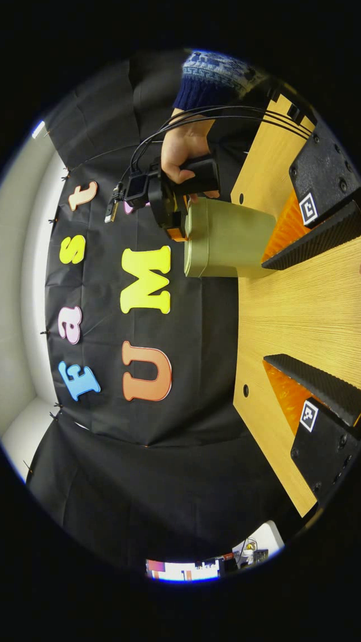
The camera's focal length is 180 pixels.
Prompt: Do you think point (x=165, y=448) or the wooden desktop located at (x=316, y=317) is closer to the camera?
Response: In this photo, of point (x=165, y=448) and the wooden desktop located at (x=316, y=317), the one closer to the camera is the wooden desktop located at (x=316, y=317).

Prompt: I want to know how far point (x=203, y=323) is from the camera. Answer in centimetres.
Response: Seen from the camera, point (x=203, y=323) lies at a depth of 78.9cm.

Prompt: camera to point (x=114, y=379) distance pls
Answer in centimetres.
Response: In this image, the depth of point (x=114, y=379) is roughly 82.3cm.

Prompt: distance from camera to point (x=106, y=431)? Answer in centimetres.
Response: The range from the camera to point (x=106, y=431) is 78.8cm.

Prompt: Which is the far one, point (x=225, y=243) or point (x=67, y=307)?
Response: Seen from the camera, of point (x=225, y=243) and point (x=67, y=307) the further one is point (x=67, y=307).

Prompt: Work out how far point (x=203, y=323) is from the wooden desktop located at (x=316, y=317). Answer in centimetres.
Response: A string stretched from point (x=203, y=323) to the wooden desktop located at (x=316, y=317) would measure 56.7cm.

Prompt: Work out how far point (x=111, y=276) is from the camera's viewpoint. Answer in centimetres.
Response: From the viewpoint of this photo, point (x=111, y=276) is 86.4cm away.

